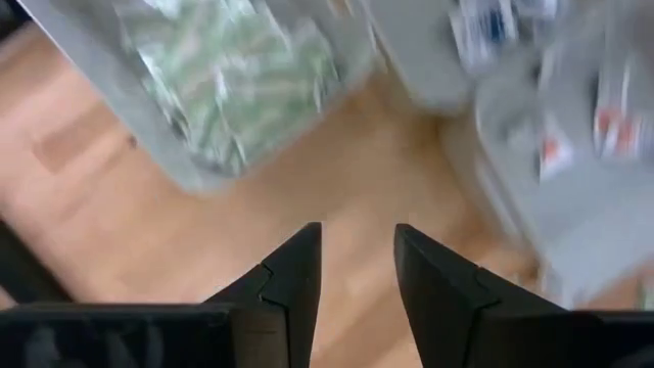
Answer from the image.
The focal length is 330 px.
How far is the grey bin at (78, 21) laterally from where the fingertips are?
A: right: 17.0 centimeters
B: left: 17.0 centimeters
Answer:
B
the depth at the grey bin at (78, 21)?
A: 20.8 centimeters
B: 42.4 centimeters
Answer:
A
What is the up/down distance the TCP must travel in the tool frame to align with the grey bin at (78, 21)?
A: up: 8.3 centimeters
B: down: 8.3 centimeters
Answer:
A
